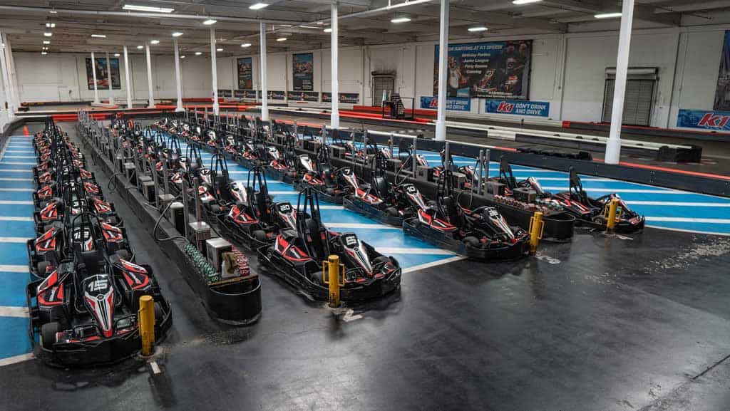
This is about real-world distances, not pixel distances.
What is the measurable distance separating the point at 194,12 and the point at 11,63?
17.3m

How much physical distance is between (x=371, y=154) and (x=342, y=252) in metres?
7.45

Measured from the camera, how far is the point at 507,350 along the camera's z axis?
15.6 ft

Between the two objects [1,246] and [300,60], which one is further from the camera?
[300,60]

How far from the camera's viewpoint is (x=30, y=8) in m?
16.6

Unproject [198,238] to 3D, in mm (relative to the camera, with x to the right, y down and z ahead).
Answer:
(-1983, 399, 6078)

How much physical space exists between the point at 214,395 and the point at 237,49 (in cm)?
4029

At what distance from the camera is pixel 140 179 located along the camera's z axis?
368 inches

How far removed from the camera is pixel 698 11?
17672mm

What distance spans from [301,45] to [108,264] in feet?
108

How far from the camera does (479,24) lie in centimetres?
2230

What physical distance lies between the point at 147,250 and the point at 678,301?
7.03 m

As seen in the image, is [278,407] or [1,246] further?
[1,246]

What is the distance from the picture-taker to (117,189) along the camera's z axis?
37.7ft

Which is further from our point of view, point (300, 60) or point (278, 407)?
point (300, 60)

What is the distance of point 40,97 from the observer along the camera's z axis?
140 feet

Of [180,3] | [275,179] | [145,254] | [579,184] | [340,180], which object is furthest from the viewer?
[180,3]

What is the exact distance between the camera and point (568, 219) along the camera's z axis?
810cm

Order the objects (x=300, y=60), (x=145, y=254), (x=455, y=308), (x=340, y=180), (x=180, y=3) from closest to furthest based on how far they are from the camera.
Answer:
1. (x=455, y=308)
2. (x=145, y=254)
3. (x=340, y=180)
4. (x=180, y=3)
5. (x=300, y=60)

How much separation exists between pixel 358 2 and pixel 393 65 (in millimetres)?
14032

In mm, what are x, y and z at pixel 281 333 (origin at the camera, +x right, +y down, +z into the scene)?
(-837, 1276, 5102)

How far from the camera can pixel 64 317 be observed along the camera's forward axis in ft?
16.2

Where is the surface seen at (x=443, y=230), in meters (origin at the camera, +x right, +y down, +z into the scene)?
(1.18, 0.38, 7.73)
